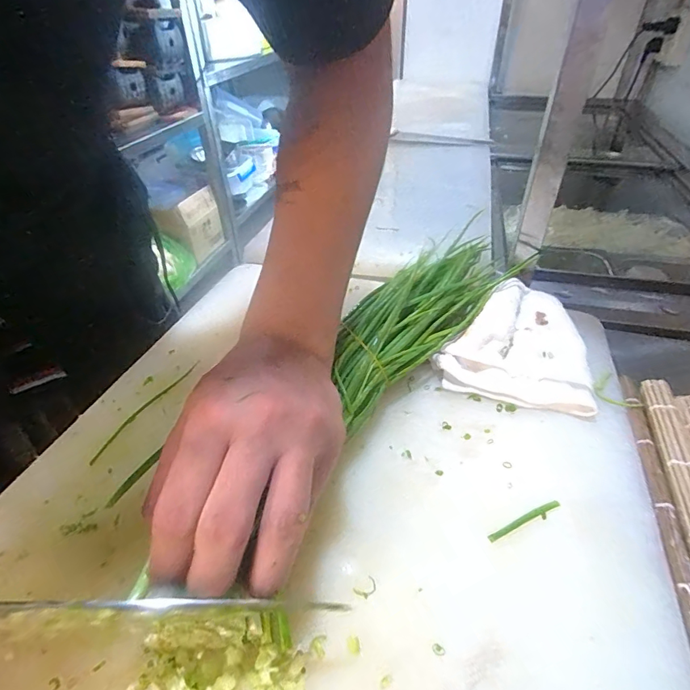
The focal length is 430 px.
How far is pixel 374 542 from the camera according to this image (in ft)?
0.81

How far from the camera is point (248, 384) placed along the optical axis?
212 millimetres

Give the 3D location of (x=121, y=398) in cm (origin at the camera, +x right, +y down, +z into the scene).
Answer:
(-17.8, 4.2, 34.4)

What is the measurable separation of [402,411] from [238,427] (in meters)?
0.16

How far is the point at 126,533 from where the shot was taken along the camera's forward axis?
10.07 inches

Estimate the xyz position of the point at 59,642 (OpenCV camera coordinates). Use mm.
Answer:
(-140, 146, 211)

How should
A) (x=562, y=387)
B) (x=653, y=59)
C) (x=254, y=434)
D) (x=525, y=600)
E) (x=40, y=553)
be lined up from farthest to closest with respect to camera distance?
(x=653, y=59)
(x=562, y=387)
(x=40, y=553)
(x=525, y=600)
(x=254, y=434)

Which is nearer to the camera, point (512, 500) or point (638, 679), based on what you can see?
point (638, 679)

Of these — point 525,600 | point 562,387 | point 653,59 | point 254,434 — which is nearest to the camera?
point 254,434

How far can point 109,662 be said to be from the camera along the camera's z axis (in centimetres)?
20.3

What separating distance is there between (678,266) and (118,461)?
2.477 ft

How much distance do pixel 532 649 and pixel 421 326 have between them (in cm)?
21.8

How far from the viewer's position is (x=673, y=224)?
0.71m

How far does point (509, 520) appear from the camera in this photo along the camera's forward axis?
0.26m

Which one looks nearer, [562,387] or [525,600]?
[525,600]

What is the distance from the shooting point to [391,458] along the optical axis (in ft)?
0.96

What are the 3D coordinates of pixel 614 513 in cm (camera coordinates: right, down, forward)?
(16.4, 10.3, 25.9)

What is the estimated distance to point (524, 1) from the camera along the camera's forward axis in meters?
1.18

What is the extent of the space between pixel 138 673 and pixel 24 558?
0.10 m

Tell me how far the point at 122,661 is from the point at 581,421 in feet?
1.03

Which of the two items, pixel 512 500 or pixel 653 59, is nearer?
pixel 512 500

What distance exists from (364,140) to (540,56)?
1217mm

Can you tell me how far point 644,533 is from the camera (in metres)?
0.25
